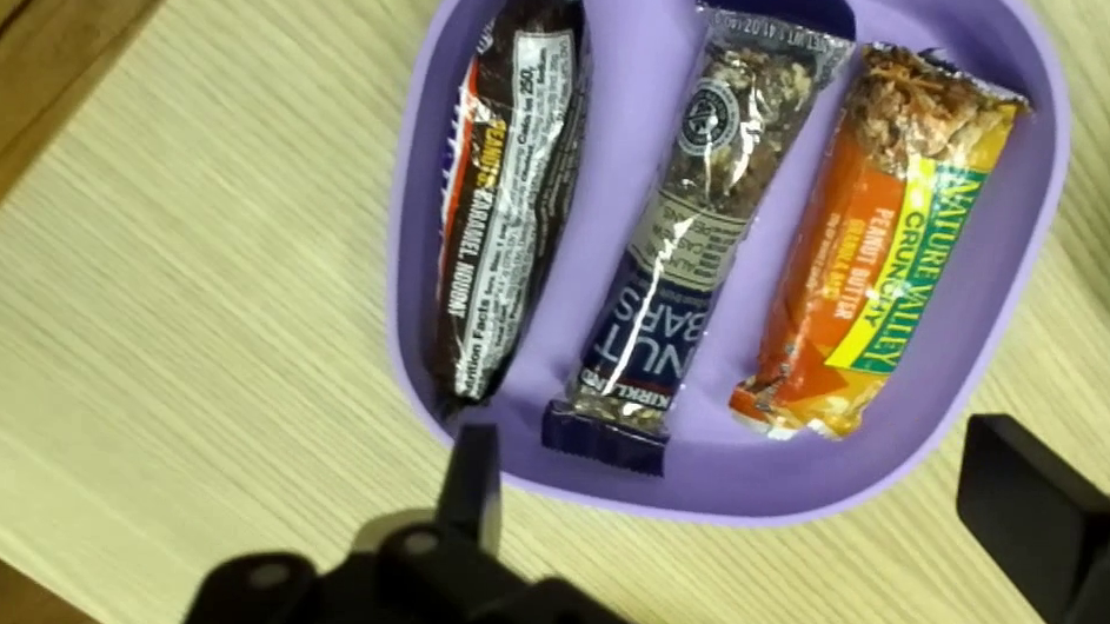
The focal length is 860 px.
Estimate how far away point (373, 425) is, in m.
0.313
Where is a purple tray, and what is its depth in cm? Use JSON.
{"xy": [627, 60], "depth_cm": 25.1}
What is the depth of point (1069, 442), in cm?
31.2
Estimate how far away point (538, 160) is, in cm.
24.3
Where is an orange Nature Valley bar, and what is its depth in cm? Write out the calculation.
Pixel: (868, 260)
Edge pixels: (774, 437), (950, 68)
Size in the image = √((950 - 774)² + (437 - 68)²) = 409 px
Real size ≈ 12.0 cm
Distance from the camera = focal length · real size / size in the image = 860 · 12.0 / 409 = 25.2 cm
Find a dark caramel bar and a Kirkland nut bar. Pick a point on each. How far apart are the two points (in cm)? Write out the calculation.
Dark caramel bar: pixel (516, 178), depth ≈ 24.7 cm
Kirkland nut bar: pixel (685, 237), depth ≈ 24.9 cm
Offset in the image plane ≈ 5.2 cm
Depth offset = 24.9 - 24.7 = 0.2 cm
Straight-line distance = √(offset in the image plane² + depth offset²) = √(5.2² + 0.2²) = 5.2 cm
